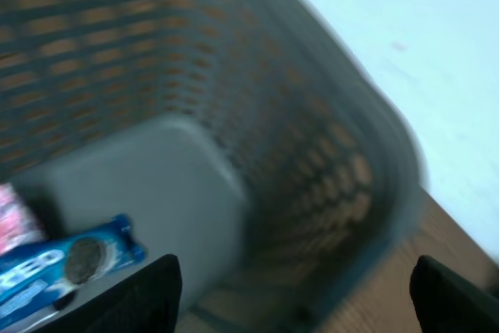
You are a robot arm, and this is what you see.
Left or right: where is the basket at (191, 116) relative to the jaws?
left
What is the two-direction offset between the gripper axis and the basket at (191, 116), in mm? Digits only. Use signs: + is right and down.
[-147, 59]
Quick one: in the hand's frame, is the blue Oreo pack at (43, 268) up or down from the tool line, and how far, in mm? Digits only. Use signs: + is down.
129
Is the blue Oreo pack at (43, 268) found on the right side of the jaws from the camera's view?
No.
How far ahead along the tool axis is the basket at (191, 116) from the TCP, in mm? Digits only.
348
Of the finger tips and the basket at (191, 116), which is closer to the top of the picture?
The basket at (191, 116).
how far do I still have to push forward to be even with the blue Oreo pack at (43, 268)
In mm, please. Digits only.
128
